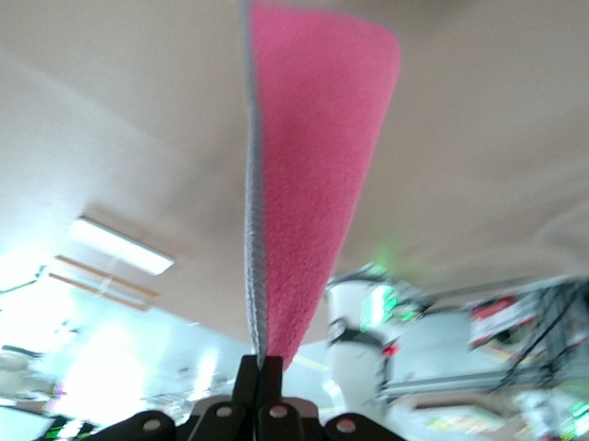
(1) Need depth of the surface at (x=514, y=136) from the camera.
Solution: About 54.1 cm
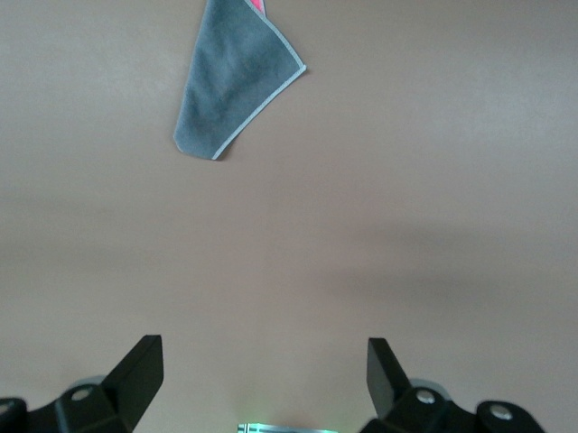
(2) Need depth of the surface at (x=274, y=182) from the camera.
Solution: About 55.7 cm
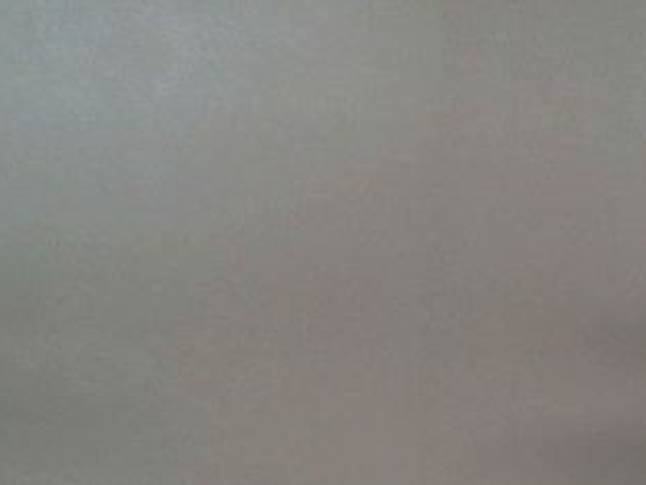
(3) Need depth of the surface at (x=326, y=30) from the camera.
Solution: About 53.1 cm
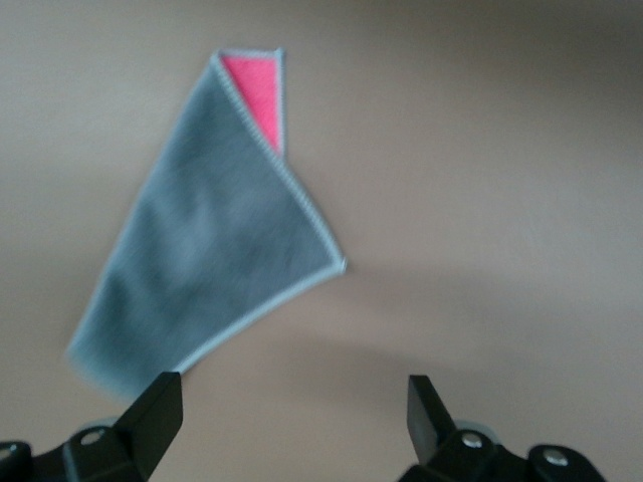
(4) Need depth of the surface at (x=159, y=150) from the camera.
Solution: About 29.2 cm
